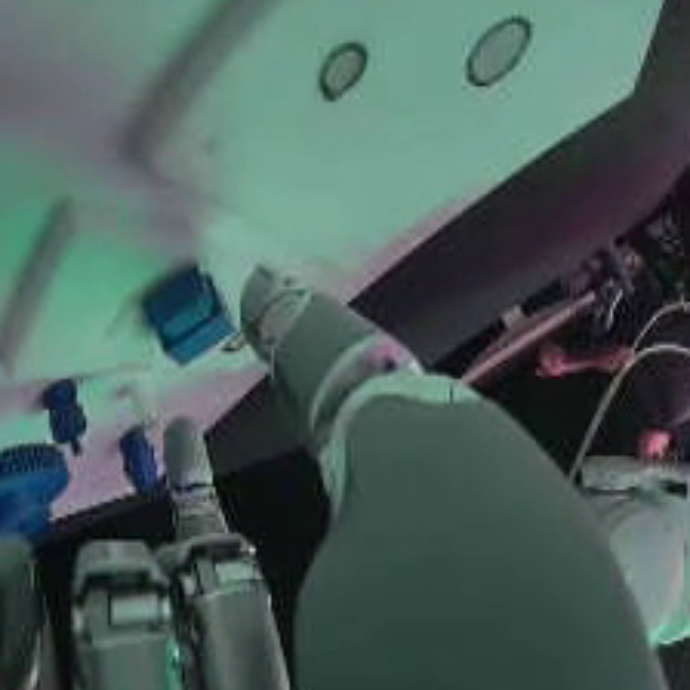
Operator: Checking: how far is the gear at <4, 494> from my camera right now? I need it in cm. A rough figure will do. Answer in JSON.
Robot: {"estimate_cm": 13}
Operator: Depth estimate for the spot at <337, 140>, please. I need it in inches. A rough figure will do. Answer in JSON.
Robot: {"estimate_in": 5}
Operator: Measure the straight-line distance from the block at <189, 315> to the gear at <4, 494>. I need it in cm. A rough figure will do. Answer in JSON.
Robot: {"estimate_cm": 11}
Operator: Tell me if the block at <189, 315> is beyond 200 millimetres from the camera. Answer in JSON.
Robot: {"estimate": false}
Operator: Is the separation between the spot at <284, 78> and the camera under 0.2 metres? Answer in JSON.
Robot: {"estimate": true}
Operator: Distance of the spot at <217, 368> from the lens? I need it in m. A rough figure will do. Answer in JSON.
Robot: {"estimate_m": 0.21}
